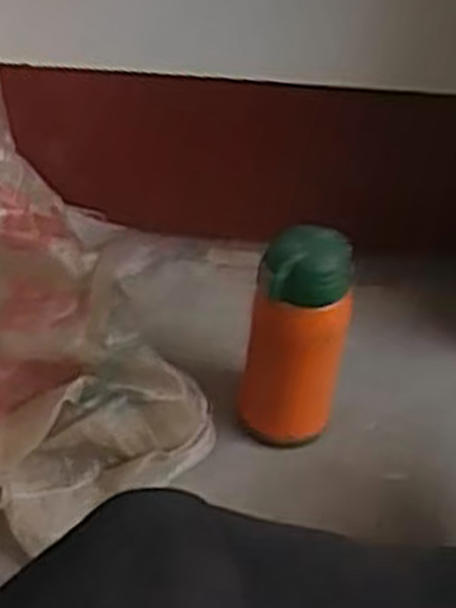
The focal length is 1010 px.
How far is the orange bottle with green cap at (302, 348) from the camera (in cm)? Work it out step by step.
Endpoints: (315, 225), (280, 446)
Physical span ≈ 19.1 cm
Span in the image = √((315 − 280)² + (446 − 225)²) = 224 px
Distance from the camera = focal length × physical span ÷ span in the image = 1010 × 19.1 ÷ 224 = 86.1 cm
